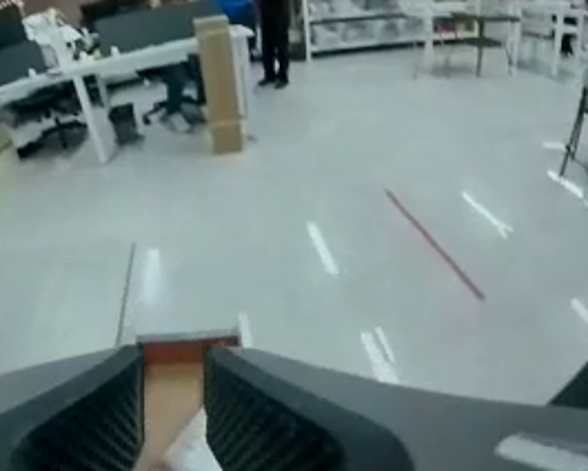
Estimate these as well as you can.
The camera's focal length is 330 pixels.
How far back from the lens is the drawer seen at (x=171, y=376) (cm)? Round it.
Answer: Close to 39 cm.
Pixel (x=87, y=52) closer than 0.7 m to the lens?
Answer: No.
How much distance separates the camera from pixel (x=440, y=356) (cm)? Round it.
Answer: Maybe 106 cm.
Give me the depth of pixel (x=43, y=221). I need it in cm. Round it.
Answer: It's about 158 cm away.
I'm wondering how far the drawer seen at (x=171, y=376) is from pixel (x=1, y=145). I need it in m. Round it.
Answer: I'd say 2.93 m.
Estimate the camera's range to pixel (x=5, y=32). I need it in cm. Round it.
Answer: That's 136 cm.
